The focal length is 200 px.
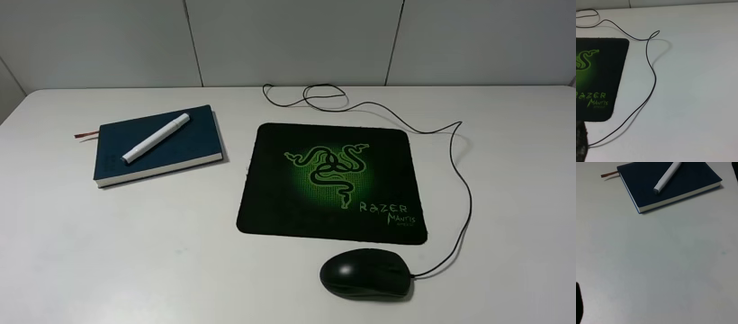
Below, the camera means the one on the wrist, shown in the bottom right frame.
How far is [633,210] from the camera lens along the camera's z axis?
466mm

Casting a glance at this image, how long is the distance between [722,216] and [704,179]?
10.6 centimetres

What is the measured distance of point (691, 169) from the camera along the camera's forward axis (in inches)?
20.31

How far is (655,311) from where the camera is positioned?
0.347 meters

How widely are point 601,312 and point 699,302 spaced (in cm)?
16.5

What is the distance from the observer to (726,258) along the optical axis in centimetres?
40.0

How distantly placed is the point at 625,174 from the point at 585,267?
0.251 meters

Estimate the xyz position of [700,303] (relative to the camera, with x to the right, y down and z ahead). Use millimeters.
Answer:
(74, 103, 354)

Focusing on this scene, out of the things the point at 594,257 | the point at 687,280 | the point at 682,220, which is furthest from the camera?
the point at 682,220

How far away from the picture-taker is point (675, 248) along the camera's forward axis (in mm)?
412

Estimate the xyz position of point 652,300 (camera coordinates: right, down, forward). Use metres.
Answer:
(-0.008, 0.099, 0.357)

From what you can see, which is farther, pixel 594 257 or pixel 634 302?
pixel 594 257

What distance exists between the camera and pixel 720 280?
37.6 cm

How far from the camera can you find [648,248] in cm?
41.2

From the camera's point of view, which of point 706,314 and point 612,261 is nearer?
point 706,314

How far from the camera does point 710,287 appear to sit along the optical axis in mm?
368

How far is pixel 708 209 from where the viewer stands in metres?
0.466

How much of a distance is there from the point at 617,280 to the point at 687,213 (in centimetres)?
21.2

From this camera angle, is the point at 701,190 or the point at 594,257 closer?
the point at 594,257

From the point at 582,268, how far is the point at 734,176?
1.383 ft

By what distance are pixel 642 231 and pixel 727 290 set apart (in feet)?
0.658

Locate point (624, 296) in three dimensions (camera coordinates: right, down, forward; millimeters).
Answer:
(-56, 94, 361)

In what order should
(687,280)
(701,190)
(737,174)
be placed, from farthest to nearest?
(737,174), (701,190), (687,280)
